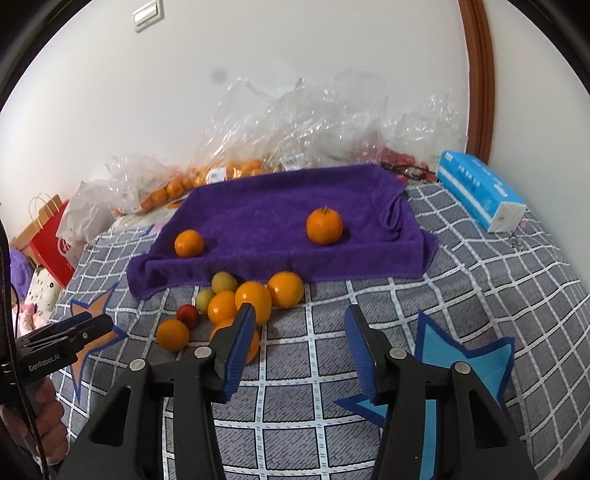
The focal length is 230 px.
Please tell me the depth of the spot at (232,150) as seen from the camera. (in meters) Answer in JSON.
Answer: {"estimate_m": 0.420}
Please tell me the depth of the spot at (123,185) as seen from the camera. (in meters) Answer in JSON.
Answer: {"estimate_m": 0.333}
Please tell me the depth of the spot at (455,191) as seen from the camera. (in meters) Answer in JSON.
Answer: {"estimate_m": 0.294}
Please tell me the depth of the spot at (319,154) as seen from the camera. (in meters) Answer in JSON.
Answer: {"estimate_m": 0.377}
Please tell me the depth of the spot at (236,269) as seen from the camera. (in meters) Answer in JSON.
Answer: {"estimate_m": 0.225}
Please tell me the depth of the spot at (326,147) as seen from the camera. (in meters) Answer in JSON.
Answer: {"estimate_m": 0.367}
